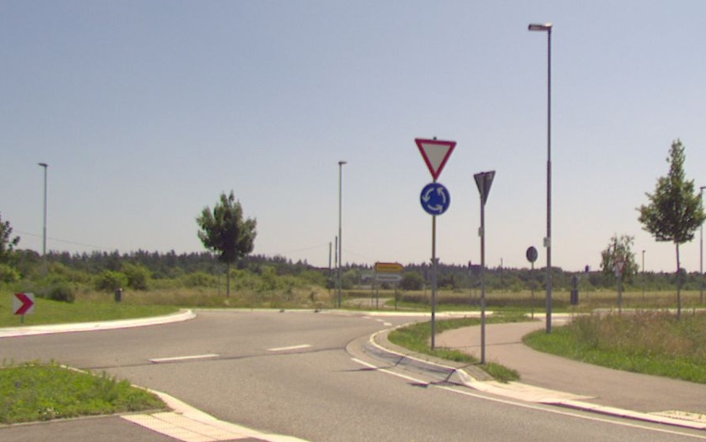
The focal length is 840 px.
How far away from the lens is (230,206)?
177 feet

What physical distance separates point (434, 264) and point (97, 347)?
3067 centimetres

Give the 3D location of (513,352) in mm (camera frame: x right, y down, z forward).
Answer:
(3521, 2791, 17977)

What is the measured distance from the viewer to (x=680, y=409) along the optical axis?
974 centimetres

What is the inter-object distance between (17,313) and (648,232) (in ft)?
59.4

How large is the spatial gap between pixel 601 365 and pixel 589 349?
2227 millimetres

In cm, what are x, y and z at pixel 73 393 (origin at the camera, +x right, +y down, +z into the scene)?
(-300, 182, 938)

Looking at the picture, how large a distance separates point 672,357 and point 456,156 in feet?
17.7

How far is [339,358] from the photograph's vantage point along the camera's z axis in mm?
15874

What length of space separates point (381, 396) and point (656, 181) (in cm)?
1571

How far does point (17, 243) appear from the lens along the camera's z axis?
179 feet

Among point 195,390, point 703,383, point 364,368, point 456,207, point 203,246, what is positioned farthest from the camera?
point 203,246

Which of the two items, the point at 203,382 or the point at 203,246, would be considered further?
the point at 203,246

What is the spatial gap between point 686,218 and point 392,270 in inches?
637

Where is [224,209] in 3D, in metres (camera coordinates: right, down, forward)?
(-7.90, -0.67, 53.75)

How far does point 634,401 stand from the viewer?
33.8ft

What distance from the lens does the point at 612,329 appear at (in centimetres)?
1762

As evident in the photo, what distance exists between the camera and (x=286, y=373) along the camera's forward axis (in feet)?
43.4

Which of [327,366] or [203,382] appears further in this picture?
[327,366]

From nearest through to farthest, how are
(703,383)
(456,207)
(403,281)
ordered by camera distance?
1. (703,383)
2. (456,207)
3. (403,281)

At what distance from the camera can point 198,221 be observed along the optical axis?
53674 millimetres

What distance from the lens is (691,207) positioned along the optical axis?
23.3m

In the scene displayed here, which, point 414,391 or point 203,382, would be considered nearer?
point 414,391
